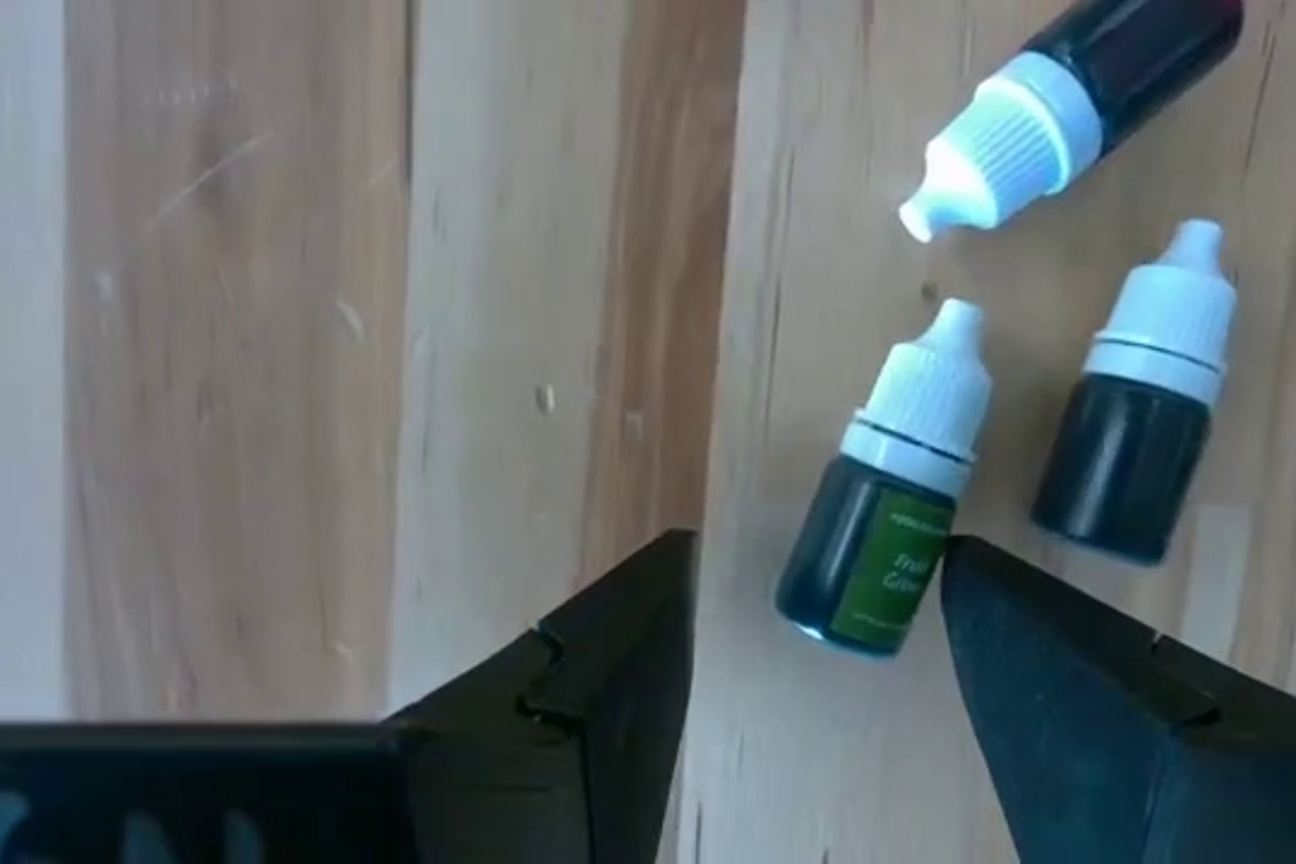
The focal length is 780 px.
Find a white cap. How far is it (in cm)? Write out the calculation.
Location: (1011, 152)
Endpoints: (959, 116), (1034, 200)
Apparent size = √((1034 - 959)² + (200 - 116)²) = 113 px
True size ≈ 1.5 cm
Depth = focal length × true size / apparent size = 780 × 1.5 / 113 = 10.4 cm
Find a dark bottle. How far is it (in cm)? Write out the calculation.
Location: (1134, 430)
Endpoints: (1093, 545), (1207, 224)
Apparent size = √((1207 - 1093)² + (545 - 224)²) = 341 px
True size ≈ 4.8 cm
Depth = focal length × true size / apparent size = 780 × 4.8 / 341 = 11.0 cm
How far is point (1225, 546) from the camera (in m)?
0.128
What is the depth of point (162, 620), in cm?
10.9
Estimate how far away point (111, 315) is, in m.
0.105
